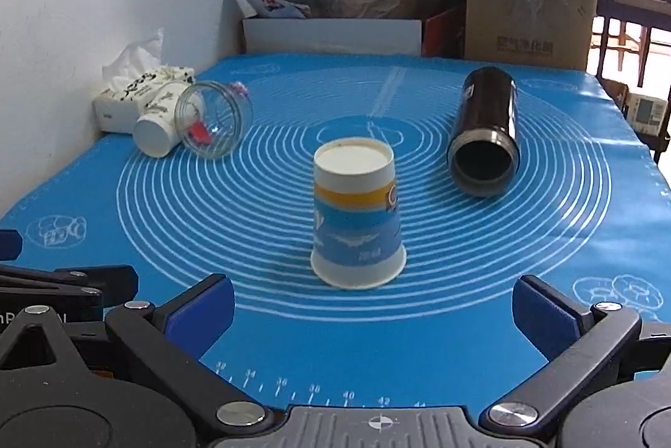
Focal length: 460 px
If depth is the z coordinate along the optical axis, pointing away from the lens, is the depth of the blue-and-white paper cup @ (358, 218) lower than that of the tissue pack? Answer: Yes
Would you need to add to the black flask's x-coordinate to reach the centre's x? Answer: No
If the camera were centred on the black flask and should pan to centre the tissue pack, which pan direction would be an error, right or left? Answer: Right
If the camera image is displayed rotated a half-turn, which side, right or left, would the white paper cup @ (160, 125) be on relative to the blue-and-white paper cup @ (358, 218)? Answer: Right
Suppose the blue-and-white paper cup @ (358, 218) got nudged directly toward the tissue pack. Would it move to the right or left in the image? Answer: Left
First claim: the blue-and-white paper cup @ (358, 218) is not nearer the camera than the tissue pack. Second claim: the tissue pack is not nearer the camera than the blue-and-white paper cup @ (358, 218). Which is mistaken, the second claim or the first claim? Answer: The first claim
